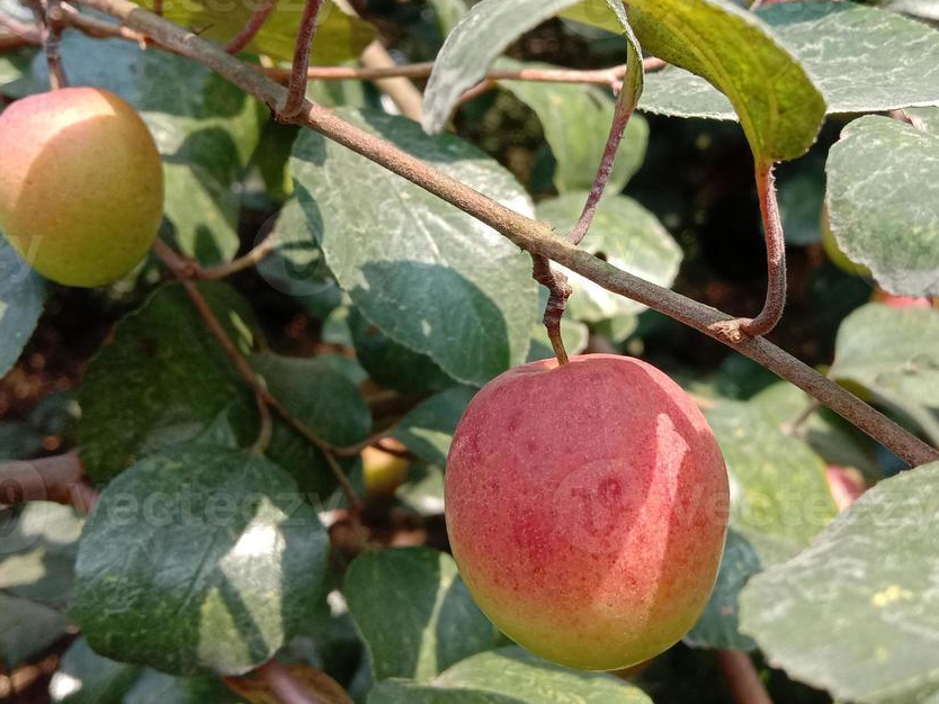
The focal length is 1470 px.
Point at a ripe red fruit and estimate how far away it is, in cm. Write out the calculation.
Location: (588, 510)
Opposite edges: (553, 360), (624, 666)
Size in the image = √((624 − 553)² + (666 − 360)²) = 314 px
Physical size ≈ 3.8 cm
Depth = focal length × physical size ÷ size in the image = 1470 × 3.8 ÷ 314 = 17.8 cm
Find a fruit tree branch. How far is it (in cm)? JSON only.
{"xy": [513, 222], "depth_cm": 17.6}
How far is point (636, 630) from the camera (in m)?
0.175
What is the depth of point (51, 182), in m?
0.226
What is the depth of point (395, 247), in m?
0.230
